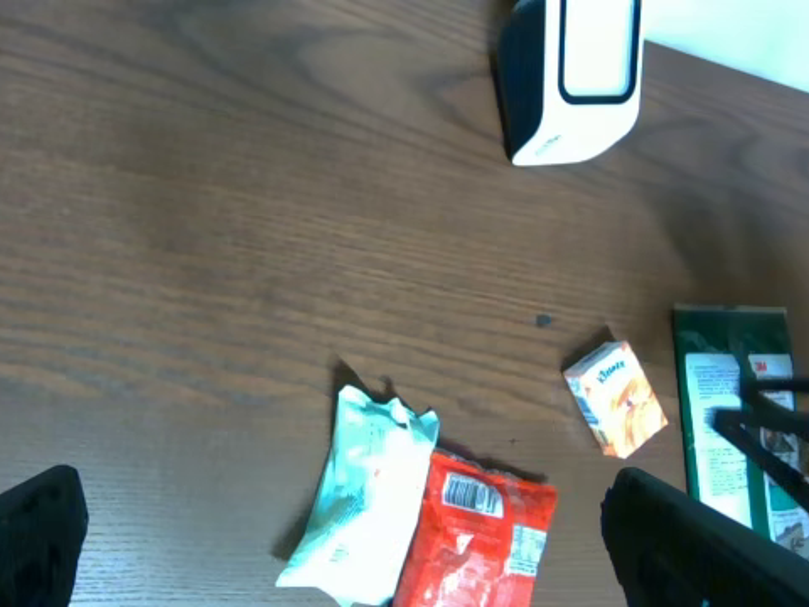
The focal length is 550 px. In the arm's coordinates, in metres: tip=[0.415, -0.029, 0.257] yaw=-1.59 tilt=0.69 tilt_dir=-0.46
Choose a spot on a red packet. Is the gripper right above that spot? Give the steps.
Red packet: at (487, 508)
Spot straight below the gripper: (197, 419)
Error right in the image ≈ 0.189 m
Error up in the image ≈ -0.058 m
Image right, in the arm's axes = (cos(yaw), sin(yaw)) = (cos(-1.59), sin(-1.59)) = (-0.019, -1.000)
Image up, in the arm's axes = (-sin(yaw), cos(yaw)) = (1.000, -0.019)
Move = error right × image right + error up × image up = 0.189 × (-0.019, -1.000) + (-0.058) × (1.000, -0.019) = (-0.062, -0.188) m
New position = tip + move = (0.415, -0.029) + (-0.062, -0.188) = (0.353, -0.217) m
Distance to move = √((-0.062)² + (-0.188)²) = 0.198 m
Lined up (within 0.02 m)? 0.198 ≥ 0.02, so no
